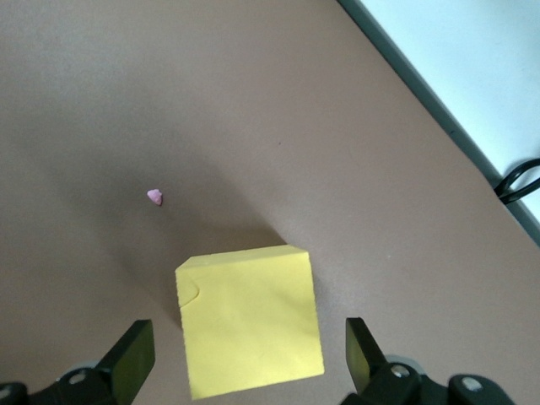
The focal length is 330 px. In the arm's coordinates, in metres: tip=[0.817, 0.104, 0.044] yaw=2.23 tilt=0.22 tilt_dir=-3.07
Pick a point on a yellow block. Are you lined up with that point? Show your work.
Yellow block: pixel (249, 331)
Spot straight below the gripper: (250, 322)
Gap right in the picture ≈ -0.001 m
Gap up in the picture ≈ -0.001 m
Picture right, in the arm's axes = (cos(yaw), sin(yaw)) = (cos(2.23), sin(2.23)) = (-0.612, 0.790)
Picture up, in the arm's axes = (-sin(yaw), cos(yaw)) = (-0.790, -0.612)
Move = gap right × picture right + gap up × picture up = -0.001 × (-0.612, 0.790) + (-0.001) × (-0.790, -0.612) = (0.001, 0.000) m
New position = tip + move = (0.817, 0.104) + (0.001, 0.000) = (0.818, 0.104) m
Distance to move = √(0.001² + 0.000²) = 0.001 m
Lined up (within 0.02 m)? 0.001 < 0.02, so yes
